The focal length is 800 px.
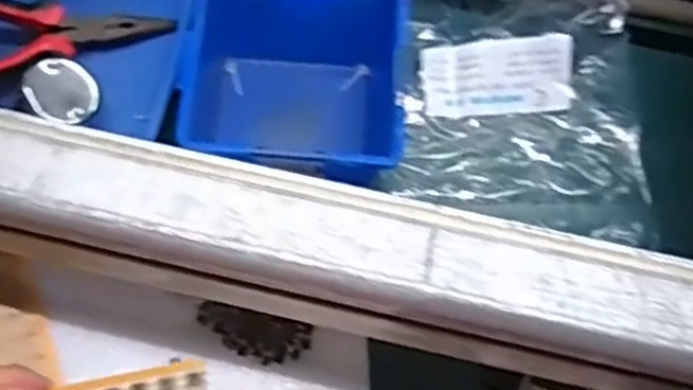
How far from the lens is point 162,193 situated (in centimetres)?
33.8

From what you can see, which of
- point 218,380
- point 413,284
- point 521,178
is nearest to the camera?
point 413,284

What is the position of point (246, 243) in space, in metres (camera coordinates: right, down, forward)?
(-0.042, 0.020, 0.330)

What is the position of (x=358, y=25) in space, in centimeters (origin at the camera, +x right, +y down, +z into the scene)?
(0.6, -10.4, 51.4)

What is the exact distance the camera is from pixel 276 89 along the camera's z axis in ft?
1.680

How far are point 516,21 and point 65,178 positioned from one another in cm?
30.1

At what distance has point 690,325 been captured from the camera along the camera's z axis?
0.334 meters

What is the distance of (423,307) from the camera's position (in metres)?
0.335

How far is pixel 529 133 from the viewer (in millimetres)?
511

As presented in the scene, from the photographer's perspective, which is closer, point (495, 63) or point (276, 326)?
point (276, 326)

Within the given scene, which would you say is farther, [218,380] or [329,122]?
[329,122]

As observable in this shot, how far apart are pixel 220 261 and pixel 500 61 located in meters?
0.259

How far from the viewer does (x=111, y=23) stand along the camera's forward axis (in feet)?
1.645

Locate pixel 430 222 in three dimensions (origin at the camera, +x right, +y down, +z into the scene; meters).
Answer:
(0.035, 0.012, 0.345)

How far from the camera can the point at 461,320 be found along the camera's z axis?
1.101 feet

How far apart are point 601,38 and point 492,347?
239mm

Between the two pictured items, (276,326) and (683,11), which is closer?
(276,326)

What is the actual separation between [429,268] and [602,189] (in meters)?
0.205

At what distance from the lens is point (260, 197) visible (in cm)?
34.0

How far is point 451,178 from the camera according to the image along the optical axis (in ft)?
1.611

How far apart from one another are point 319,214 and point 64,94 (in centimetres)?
19.3

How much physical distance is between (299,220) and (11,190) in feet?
0.408

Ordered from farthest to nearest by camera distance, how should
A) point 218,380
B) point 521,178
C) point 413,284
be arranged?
point 521,178
point 218,380
point 413,284
